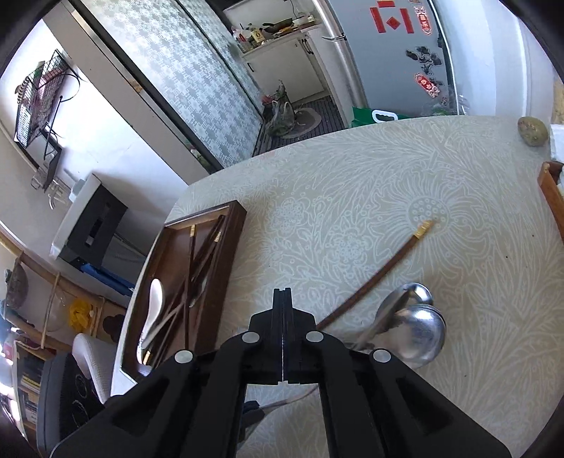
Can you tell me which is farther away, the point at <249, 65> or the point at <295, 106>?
point at <295, 106>

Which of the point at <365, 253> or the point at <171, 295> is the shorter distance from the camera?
point at <365, 253>

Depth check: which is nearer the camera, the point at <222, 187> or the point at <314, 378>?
point at <314, 378>

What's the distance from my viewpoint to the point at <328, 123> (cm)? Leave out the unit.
141.2

